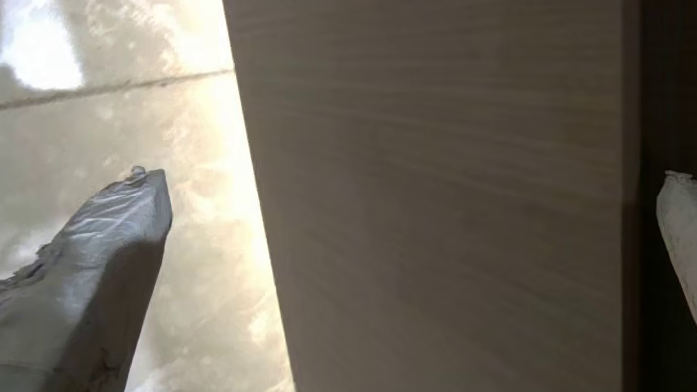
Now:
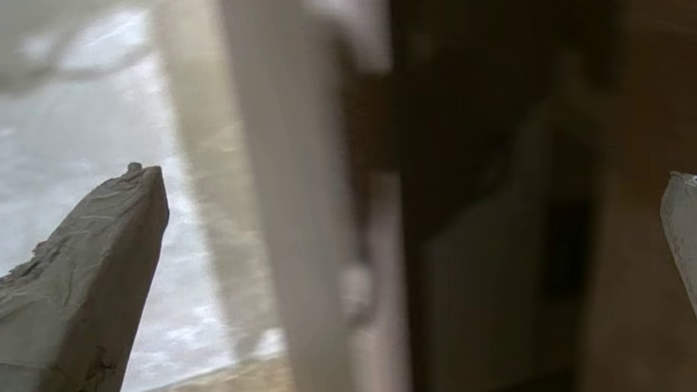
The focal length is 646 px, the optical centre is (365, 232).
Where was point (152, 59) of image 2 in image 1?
hidden
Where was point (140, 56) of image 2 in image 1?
hidden
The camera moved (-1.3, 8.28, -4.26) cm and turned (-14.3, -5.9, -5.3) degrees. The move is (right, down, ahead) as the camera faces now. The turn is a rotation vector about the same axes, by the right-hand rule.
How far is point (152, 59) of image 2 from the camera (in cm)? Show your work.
In image 1: hidden, so can't triangulate
Depth ≈ 58.3 cm
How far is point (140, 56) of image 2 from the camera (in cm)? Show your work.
In image 1: hidden, so can't triangulate
Depth ≈ 57.8 cm
